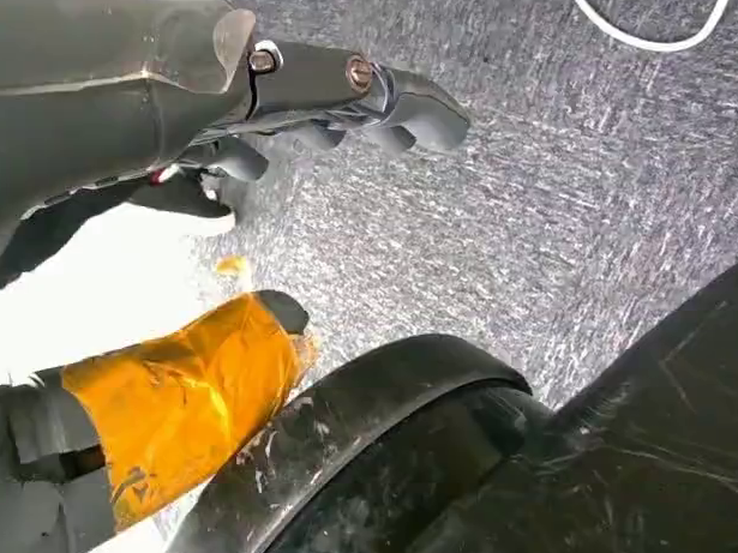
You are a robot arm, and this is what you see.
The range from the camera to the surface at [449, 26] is 647mm.
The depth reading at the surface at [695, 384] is 93mm.
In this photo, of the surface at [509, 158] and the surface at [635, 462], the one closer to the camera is the surface at [635, 462].
